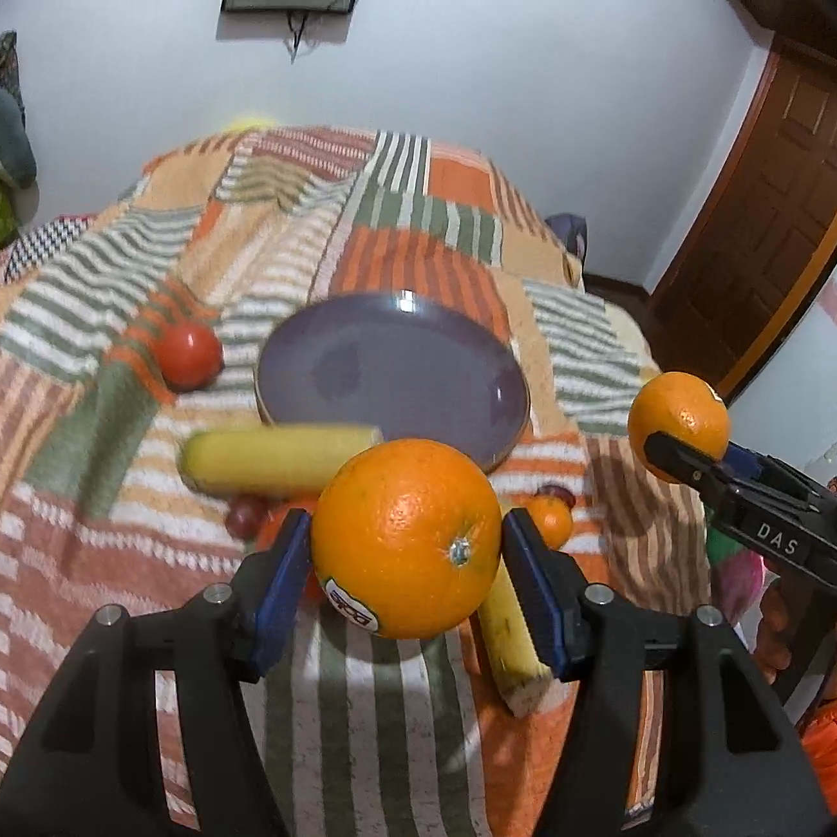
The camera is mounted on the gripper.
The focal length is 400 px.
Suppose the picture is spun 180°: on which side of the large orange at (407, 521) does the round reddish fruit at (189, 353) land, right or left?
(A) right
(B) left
A
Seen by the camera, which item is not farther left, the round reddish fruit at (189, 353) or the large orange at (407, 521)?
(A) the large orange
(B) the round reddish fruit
A
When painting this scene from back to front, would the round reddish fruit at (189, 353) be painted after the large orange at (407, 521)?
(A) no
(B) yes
A
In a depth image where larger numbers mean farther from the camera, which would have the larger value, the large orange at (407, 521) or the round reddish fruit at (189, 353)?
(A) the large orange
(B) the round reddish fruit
B
